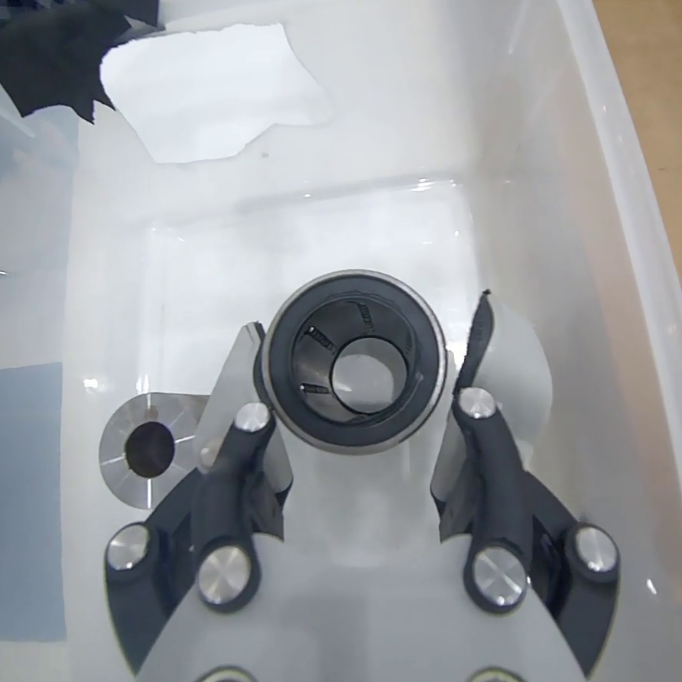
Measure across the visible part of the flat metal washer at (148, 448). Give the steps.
Actual size ≈ 3.9 cm
Edges: (138, 507), (158, 392)
Size in the image = √((158 − 138)² + (507 − 392)²) = 117 px
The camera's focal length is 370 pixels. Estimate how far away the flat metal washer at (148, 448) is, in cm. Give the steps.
Distance from the camera = focal length × actual size ÷ size in the image = 370 × 3.9 ÷ 117 = 12.3 cm
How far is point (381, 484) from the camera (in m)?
0.162
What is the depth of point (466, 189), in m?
0.183
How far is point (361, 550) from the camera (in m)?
0.158
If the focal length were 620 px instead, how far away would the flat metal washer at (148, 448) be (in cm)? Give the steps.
Distance from the camera = focal length × actual size ÷ size in the image = 620 × 3.9 ÷ 117 = 20.7 cm
